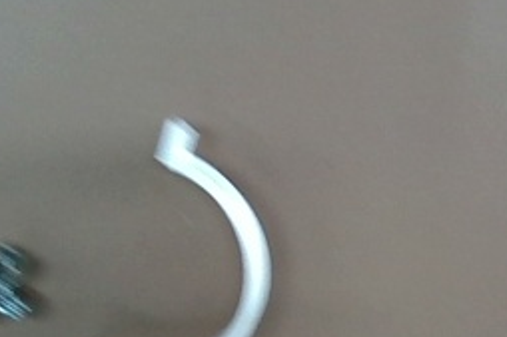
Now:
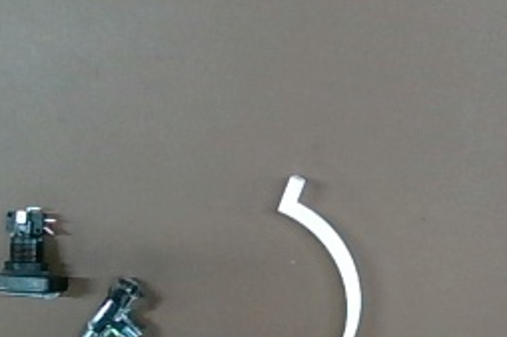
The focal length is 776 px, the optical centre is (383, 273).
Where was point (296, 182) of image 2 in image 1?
[181, 129]
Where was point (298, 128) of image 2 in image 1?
[179, 67]
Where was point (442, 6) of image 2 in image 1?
out of view
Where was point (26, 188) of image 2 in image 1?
out of view
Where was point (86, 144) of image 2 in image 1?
out of view
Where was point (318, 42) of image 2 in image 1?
out of view
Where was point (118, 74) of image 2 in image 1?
out of view
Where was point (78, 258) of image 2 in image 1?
out of view
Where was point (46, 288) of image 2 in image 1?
out of view
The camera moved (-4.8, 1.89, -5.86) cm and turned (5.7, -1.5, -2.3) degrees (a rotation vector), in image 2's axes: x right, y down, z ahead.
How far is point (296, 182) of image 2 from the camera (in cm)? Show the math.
Match in image 1: (181, 129)
Lens distortion: small
With the camera's turn undone = (181, 129) rotated by (-5.7, 1.5, 2.3) degrees = (209, 201)
Parallax in x = 209 - 296 = -87 px
Pixels from centre = 209 - 383 = -174 px
Depth = (focal length * move right - pixels from centre * move ahead) / parallax = (776 * (-4.8) - (-174) * (-5.86)) / (-87) = (-3724.8 - 1019.64) / (-87) = -4744.44 / (-87) = 54.5 cm
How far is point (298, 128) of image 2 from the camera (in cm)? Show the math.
Match in image 1: (179, 67)
Lens distortion: small
With the camera's turn undone = (179, 67) rotated by (-5.7, 1.5, 2.3) degrees = (211, 141)
Parallax in x = 211 - 298 = -87 px
Pixels from centre = 211 - 383 = -172 px
Depth = (focal length * move right - pixels from centre * move ahead) / parallax = (776 * (-4.8) - (-172) * (-5.86)) / (-87) = (-3724.8 - 1007.92) / (-87) = -4732.72 / (-87) = 54.4 cm
